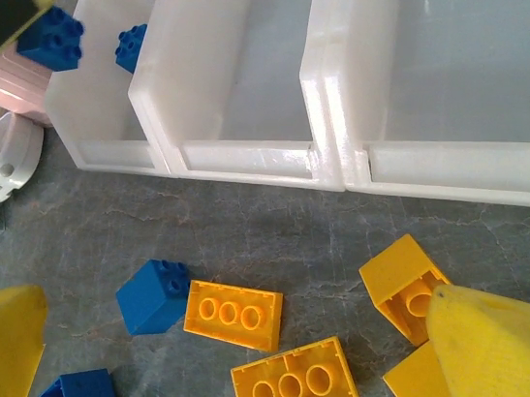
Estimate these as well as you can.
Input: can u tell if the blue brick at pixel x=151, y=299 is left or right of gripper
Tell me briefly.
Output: I'd say left.
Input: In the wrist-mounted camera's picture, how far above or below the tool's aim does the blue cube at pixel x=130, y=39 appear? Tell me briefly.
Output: Move 2.4 centimeters up.
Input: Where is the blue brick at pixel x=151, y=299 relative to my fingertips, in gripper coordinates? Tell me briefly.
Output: You'd move 5.5 centimeters left, 11.3 centimeters down and 11.0 centimeters forward.
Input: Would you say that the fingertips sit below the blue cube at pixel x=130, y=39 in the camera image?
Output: Yes.
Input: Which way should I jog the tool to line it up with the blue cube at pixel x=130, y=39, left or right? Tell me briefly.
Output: For the blue cube at pixel x=130, y=39, it's left.
